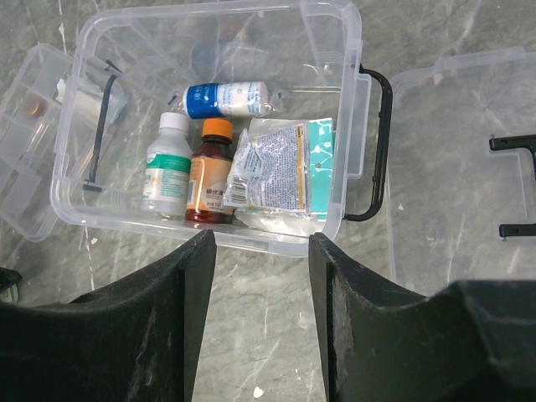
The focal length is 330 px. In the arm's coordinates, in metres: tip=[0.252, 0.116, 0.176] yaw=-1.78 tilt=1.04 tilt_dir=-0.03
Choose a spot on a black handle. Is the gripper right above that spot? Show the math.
Black handle: pixel (383, 130)
Where the gripper would land: (291, 237)
Error right in the image ≈ 0.056 m
Error up in the image ≈ 0.077 m
Image right, in the arm's axes = (cos(yaw), sin(yaw)) = (cos(-1.78), sin(-1.78)) = (-0.208, -0.978)
Image up, in the arm's axes = (-sin(yaw), cos(yaw)) = (0.978, -0.208)
Move = error right * image right + error up * image up = 0.056 * (-0.208, -0.978) + 0.077 * (0.978, -0.208) = (0.064, -0.071) m
Goal = tip + move = (0.252, 0.116) + (0.064, -0.071) = (0.316, 0.045) m
Length of the move = sqrt(0.064^2 + (-0.071)^2) = 0.096 m
Lined up (within 0.02 m)? 0.096 >= 0.02, so no
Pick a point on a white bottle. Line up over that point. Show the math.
White bottle: pixel (170, 152)
Where the gripper would land: (291, 237)
Error right in the image ≈ -0.136 m
Error up in the image ≈ 0.081 m
Image right, in the arm's axes = (cos(yaw), sin(yaw)) = (cos(-1.78), sin(-1.78)) = (-0.208, -0.978)
Image up, in the arm's axes = (-sin(yaw), cos(yaw)) = (0.978, -0.208)
Move = error right * image right + error up * image up = -0.136 * (-0.208, -0.978) + 0.081 * (0.978, -0.208) = (0.108, 0.116) m
Goal = tip + move = (0.252, 0.116) + (0.108, 0.116) = (0.360, 0.232) m
Length of the move = sqrt(0.108^2 + 0.116^2) = 0.158 m
Lined up to begin with (within 0.02 m)? 0.158 >= 0.02, so no
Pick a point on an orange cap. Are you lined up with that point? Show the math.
Orange cap: pixel (220, 127)
Where the gripper would land: (291, 237)
Error right in the image ≈ -0.089 m
Error up in the image ≈ 0.104 m
Image right, in the arm's axes = (cos(yaw), sin(yaw)) = (cos(-1.78), sin(-1.78)) = (-0.208, -0.978)
Image up, in the arm's axes = (-sin(yaw), cos(yaw)) = (0.978, -0.208)
Move = error right * image right + error up * image up = -0.089 * (-0.208, -0.978) + 0.104 * (0.978, -0.208) = (0.120, 0.065) m
Goal = tip + move = (0.252, 0.116) + (0.120, 0.065) = (0.372, 0.181) m
Length of the move = sqrt(0.120^2 + 0.065^2) = 0.136 m
Lined up (within 0.02 m)? 0.136 >= 0.02, so no
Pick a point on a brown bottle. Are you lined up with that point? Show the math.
Brown bottle: pixel (211, 159)
Where the gripper would land: (291, 237)
Error right in the image ≈ -0.093 m
Error up in the image ≈ 0.071 m
Image right, in the arm's axes = (cos(yaw), sin(yaw)) = (cos(-1.78), sin(-1.78)) = (-0.208, -0.978)
Image up, in the arm's axes = (-sin(yaw), cos(yaw)) = (0.978, -0.208)
Move = error right * image right + error up * image up = -0.093 * (-0.208, -0.978) + 0.071 * (0.978, -0.208) = (0.089, 0.076) m
Goal = tip + move = (0.252, 0.116) + (0.089, 0.076) = (0.341, 0.192) m
Length of the move = sqrt(0.089^2 + 0.076^2) = 0.117 m
Lined up (within 0.02 m)? 0.117 >= 0.02, so no
